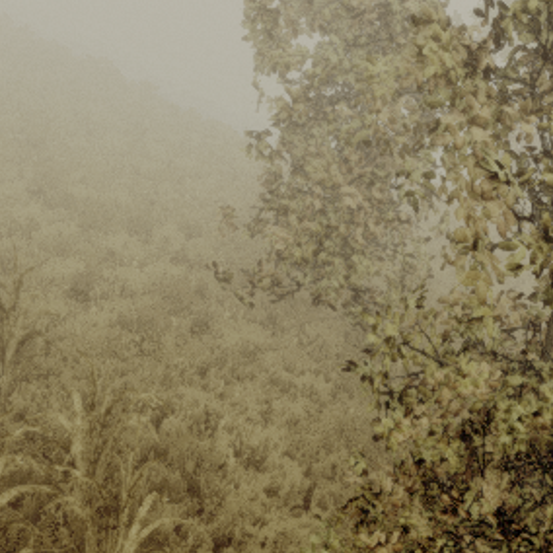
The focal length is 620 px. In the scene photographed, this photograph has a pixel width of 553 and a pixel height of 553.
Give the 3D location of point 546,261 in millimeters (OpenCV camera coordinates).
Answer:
(1429, -77, 3118)

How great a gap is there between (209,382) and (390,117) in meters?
4.16

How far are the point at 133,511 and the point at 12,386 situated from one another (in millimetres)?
1975

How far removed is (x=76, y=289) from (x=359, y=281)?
388 centimetres

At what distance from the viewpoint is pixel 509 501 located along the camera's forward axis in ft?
10.6

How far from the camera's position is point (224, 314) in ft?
28.4

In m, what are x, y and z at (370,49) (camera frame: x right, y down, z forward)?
(1.00, -2.34, 6.33)

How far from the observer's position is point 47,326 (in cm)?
772

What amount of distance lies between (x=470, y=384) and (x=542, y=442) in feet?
3.39

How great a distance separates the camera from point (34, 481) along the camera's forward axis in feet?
18.6

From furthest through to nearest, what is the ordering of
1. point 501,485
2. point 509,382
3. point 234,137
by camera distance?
point 234,137 → point 509,382 → point 501,485

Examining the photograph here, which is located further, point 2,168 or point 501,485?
point 2,168

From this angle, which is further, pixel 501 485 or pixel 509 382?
pixel 509 382

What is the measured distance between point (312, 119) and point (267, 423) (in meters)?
3.73

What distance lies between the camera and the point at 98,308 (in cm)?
852

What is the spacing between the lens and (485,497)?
2876 mm

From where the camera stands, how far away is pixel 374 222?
695 centimetres

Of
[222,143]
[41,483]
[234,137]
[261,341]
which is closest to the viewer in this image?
[41,483]

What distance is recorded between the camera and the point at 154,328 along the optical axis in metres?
8.06

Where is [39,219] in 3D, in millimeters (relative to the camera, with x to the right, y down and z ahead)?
(-3368, -844, 9665)

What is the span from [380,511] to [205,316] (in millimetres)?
6559

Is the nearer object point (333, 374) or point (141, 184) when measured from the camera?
point (333, 374)
